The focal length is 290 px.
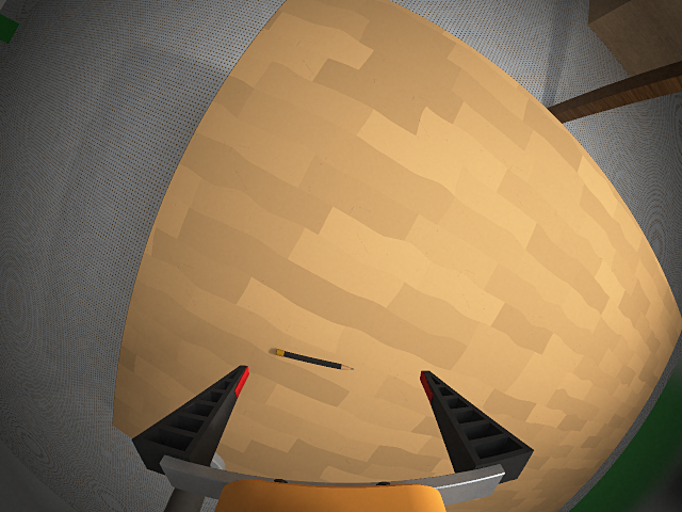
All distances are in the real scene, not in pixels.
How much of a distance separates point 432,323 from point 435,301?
3.3 cm

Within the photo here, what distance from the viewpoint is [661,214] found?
121.4 centimetres

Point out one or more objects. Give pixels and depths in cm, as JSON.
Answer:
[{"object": "pencil", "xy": [311, 360], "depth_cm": 36.9}]

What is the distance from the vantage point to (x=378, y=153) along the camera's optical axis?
341 mm

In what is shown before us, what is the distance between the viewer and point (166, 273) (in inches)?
13.67

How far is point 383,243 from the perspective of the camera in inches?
14.14

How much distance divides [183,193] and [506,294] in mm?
484

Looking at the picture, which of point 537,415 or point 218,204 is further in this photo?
point 537,415

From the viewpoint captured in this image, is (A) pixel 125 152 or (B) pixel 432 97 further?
(A) pixel 125 152

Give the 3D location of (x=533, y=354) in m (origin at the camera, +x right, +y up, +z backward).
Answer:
(0.341, -0.175, -0.406)

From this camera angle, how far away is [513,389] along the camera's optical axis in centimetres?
41.5

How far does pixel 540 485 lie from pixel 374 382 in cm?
74.2

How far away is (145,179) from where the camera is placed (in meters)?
1.006

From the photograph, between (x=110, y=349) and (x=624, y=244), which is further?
(x=110, y=349)

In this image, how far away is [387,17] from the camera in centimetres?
30.9

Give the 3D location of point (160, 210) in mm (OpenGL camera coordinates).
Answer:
(-246, 62, -334)

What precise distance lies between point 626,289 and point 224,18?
1717mm

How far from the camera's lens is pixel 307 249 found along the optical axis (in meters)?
0.354
